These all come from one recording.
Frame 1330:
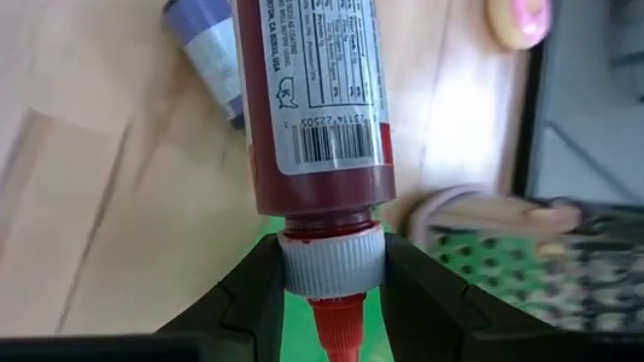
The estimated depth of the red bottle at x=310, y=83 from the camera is 3.4 in.
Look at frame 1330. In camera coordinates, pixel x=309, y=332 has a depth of 10.4 in.
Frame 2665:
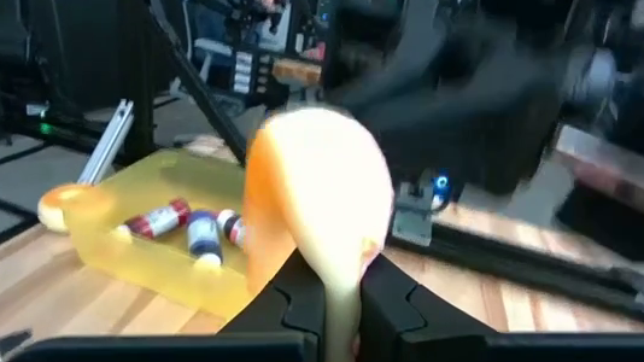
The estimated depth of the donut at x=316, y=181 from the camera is 3.4 in.
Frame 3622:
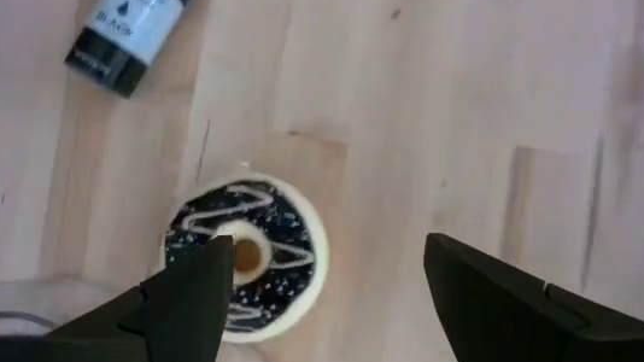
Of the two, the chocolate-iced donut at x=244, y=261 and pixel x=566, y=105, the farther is pixel x=566, y=105.
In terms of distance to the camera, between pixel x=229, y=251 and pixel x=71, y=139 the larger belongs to pixel x=71, y=139.
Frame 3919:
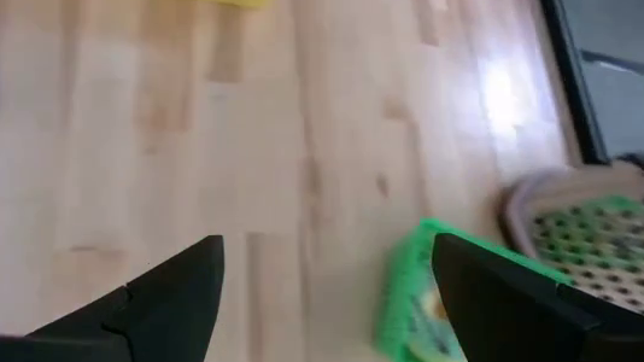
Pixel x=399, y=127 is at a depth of 15.4 in.
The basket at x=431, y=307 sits 11.8 in from the camera.
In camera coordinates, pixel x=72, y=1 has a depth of 12.0 in.
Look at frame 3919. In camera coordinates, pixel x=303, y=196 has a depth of 13.0 in.
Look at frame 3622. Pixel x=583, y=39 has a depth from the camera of 8.6 in.
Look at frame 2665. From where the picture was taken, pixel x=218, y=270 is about 13.3 in away.
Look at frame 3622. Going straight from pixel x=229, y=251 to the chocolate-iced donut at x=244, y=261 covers 3.4 in.
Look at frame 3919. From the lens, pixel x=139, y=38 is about 12.5 in away.
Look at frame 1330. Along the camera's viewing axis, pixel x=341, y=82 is 3.5 in out.
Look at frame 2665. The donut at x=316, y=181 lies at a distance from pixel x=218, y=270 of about 11.0 in.
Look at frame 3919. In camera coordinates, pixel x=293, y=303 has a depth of 11.8 in.
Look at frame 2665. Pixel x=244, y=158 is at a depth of 21.1 in.
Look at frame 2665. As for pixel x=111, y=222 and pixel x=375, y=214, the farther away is pixel x=111, y=222.
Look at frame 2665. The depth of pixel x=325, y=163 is 3.5 in.
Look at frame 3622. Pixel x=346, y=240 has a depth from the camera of 8.3 in.
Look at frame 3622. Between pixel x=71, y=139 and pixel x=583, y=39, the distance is 11.4 in.
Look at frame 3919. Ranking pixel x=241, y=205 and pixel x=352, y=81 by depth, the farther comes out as pixel x=352, y=81.
